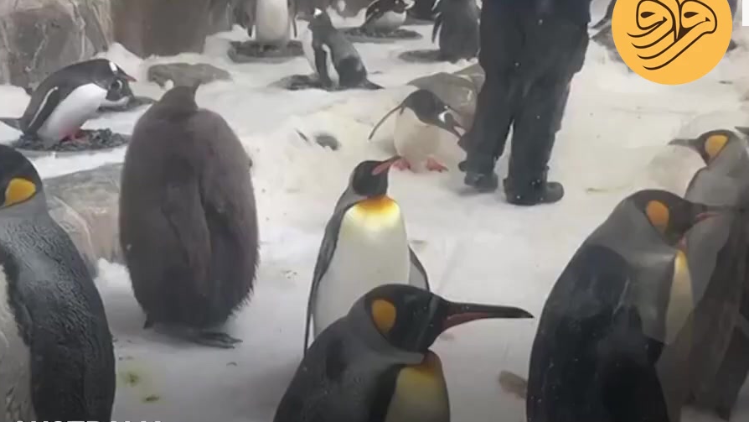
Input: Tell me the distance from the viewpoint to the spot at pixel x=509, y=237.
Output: approximately 383.9 centimeters
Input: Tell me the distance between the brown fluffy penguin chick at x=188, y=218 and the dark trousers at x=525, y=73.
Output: approximately 125.7 centimeters
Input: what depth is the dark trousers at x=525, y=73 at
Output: approximately 384.4 centimeters
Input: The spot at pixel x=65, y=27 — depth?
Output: approximately 377.3 centimeters
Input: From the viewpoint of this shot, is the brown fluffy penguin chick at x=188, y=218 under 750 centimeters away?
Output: yes
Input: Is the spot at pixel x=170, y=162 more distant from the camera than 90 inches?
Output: yes
